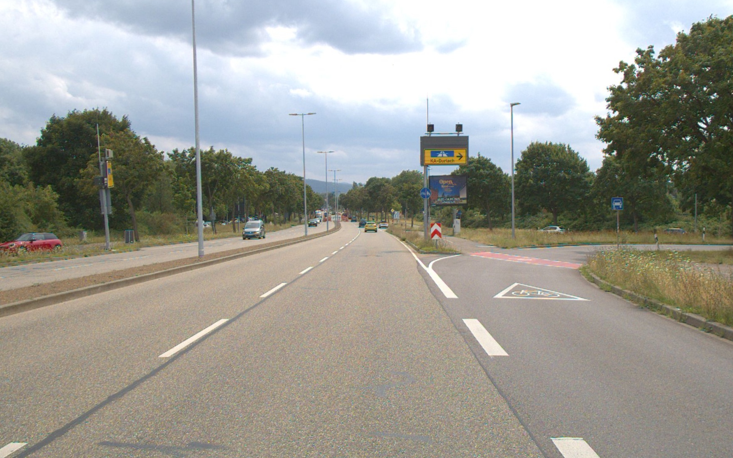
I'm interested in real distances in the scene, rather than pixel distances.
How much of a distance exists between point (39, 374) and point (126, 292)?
8.01m

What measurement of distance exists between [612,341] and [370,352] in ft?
10.9

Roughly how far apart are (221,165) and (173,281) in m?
64.7

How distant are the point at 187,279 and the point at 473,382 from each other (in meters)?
12.4

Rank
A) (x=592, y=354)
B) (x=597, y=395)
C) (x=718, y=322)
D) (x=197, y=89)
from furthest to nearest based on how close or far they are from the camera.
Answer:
1. (x=197, y=89)
2. (x=718, y=322)
3. (x=592, y=354)
4. (x=597, y=395)

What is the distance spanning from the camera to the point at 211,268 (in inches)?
864

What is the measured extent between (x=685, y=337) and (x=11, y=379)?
821 cm

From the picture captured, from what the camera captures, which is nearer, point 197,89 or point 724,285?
point 724,285

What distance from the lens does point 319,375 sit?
6.78 meters

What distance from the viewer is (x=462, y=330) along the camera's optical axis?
964 centimetres

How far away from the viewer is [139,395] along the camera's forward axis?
600 centimetres

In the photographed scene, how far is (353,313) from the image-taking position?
11326 mm

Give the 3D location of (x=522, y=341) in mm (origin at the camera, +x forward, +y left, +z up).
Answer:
(8732, -2017, -1385)

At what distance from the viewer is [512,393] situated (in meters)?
6.17

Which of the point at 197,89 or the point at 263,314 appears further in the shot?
the point at 197,89

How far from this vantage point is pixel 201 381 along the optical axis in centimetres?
652

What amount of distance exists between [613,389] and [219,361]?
4082mm

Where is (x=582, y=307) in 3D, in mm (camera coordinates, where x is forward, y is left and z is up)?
(12375, -3950, -1371)

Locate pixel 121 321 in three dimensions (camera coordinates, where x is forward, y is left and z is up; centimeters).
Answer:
(1036, 369, -133)

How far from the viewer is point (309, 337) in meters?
8.97

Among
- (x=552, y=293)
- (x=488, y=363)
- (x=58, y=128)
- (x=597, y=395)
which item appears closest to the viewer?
(x=597, y=395)

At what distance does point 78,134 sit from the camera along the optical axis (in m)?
65.2
